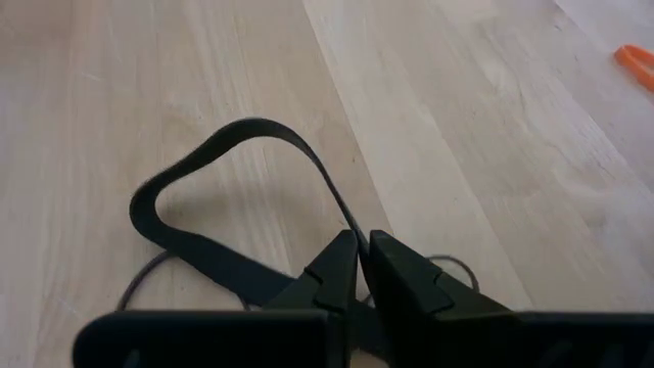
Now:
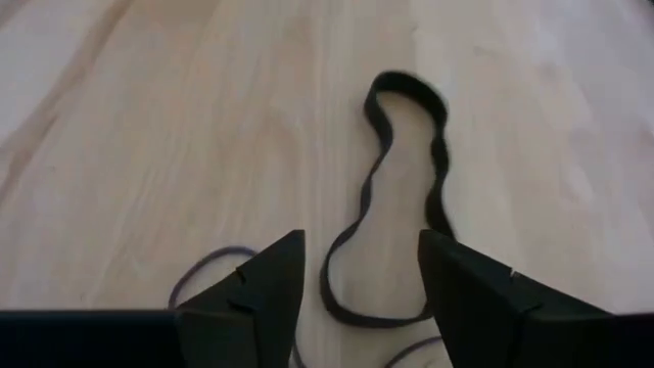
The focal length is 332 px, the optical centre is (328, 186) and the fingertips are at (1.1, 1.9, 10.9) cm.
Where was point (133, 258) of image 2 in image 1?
[63, 302]
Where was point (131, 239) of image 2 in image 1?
[55, 286]
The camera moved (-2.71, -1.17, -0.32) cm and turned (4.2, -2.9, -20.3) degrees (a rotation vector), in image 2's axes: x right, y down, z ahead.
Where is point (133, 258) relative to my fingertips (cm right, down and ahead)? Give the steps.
In image 1: (63, 302)
Lens distortion: small
With the camera's turn undone = (63, 302) rotated by (-4.2, 2.9, 20.3) degrees = (58, 229)
Disparity in x = 58 - 133 = -75 px
Pixels from centre = 58 - 328 = -270 px
Depth = (focal length * move right - pixels from centre * move ahead) / disparity = (332 * (-2.71) - (-270) * (-0.32)) / (-75) = (-899.72 - 86.4) / (-75) = -986.12 / (-75) = 13.1 cm
Right of the camera = (x - centre x) * depth / focal length = (133 - 328) * 13.1 / 332 = -7.7 cm
Down from the camera = (y - centre y) * depth / focal length = (258 - 186) * 13.1 / 332 = 2.8 cm
Offset = (right, down, depth) - fingertips = (-7.7, 2.8, 13.1) - (1.1, 1.9, 10.9) = (-8.8, 0.9, 2.2) cm
Is that point where the fingertips would close? no
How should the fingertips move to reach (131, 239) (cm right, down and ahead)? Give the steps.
In image 1: (55, 286)
Lens distortion: small
With the camera's turn undone = (55, 286) rotated by (-4.2, 2.9, 20.3) degrees = (57, 211)
Disparity in x = 57 - 131 = -74 px
Pixels from centre = 57 - 328 = -271 px
Depth = (focal length * move right - pixels from centre * move ahead) / disparity = (332 * (-2.71) - (-271) * (-0.32)) / (-74) = (-899.72 - 86.72) / (-74) = -986.44 / (-74) = 13.3 cm
Right of the camera = (x - centre x) * depth / focal length = (131 - 328) * 13.3 / 332 = -7.9 cm
Down from the camera = (y - centre y) * depth / focal length = (239 - 186) * 13.3 / 332 = 2.1 cm
Offset = (right, down, depth) - fingertips = (-7.9, 2.1, 13.3) - (1.1, 1.9, 10.9) = (-9.0, 0.2, 2.4) cm
Is that point where the fingertips would close? no
